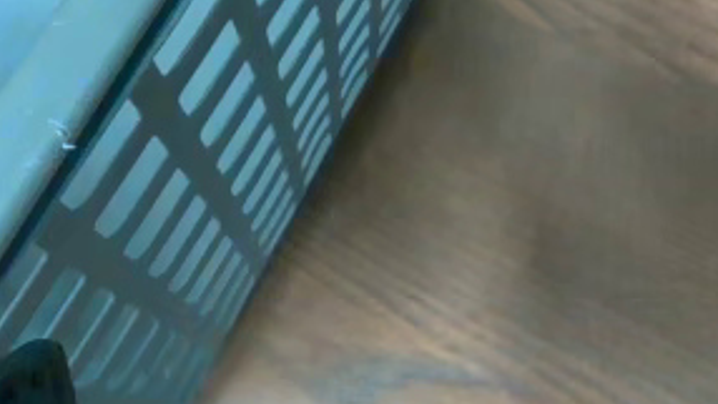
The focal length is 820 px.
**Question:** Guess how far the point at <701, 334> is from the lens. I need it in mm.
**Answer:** 378

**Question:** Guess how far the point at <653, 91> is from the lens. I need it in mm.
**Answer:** 419

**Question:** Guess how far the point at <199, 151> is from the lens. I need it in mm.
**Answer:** 230

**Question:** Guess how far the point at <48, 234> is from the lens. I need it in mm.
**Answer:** 173

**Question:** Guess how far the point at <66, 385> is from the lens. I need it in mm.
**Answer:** 102

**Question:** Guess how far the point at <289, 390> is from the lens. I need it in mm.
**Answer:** 392

